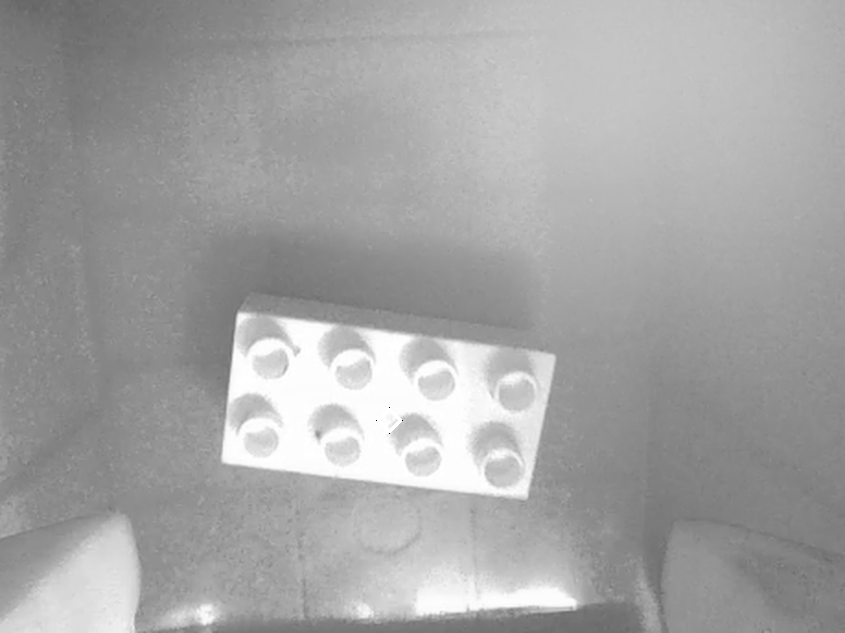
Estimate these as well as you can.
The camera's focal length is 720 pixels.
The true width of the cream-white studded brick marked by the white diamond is 3 cm.
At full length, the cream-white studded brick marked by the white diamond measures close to 6 cm.
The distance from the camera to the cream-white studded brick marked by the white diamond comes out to 14 cm.
